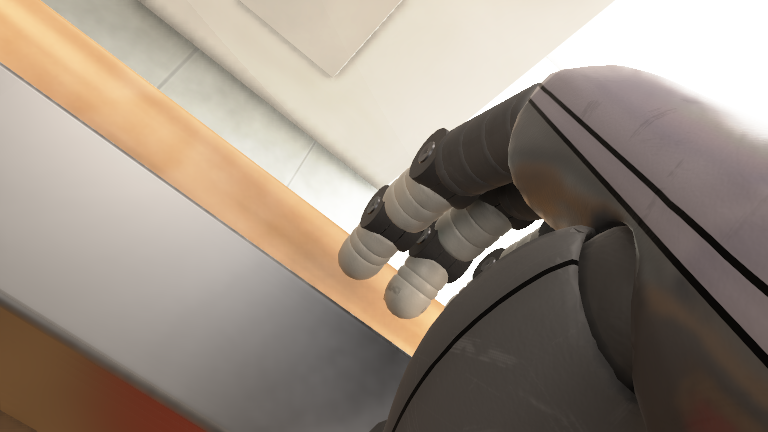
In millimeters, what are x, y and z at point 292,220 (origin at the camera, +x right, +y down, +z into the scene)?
(-32, 2, 226)

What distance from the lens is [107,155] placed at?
5.11 inches

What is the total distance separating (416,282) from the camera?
0.620 feet

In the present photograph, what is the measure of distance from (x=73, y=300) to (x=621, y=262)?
0.301ft

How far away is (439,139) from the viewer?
164 mm

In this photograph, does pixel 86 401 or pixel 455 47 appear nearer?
pixel 86 401

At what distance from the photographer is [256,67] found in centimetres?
128.6

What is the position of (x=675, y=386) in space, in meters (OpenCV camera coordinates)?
(0.027, 0.016, 0.060)

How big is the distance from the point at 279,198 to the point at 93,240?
109 millimetres

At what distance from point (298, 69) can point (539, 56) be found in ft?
1.52

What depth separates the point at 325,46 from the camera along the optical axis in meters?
1.19

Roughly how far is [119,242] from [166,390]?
0.03 meters

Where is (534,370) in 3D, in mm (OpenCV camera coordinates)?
(18, 18, 75)

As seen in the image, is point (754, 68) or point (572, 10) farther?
point (754, 68)

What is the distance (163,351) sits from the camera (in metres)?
0.12

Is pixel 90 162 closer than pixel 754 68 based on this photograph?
Yes

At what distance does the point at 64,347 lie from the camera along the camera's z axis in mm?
112

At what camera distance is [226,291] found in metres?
0.13

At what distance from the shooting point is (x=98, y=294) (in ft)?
0.38

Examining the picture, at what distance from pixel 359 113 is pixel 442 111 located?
0.567 feet

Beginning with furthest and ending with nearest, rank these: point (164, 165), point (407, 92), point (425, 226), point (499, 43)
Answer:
1. point (407, 92)
2. point (499, 43)
3. point (164, 165)
4. point (425, 226)

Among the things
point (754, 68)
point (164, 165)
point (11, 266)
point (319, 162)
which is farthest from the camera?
point (754, 68)

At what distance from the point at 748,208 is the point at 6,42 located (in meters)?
0.20
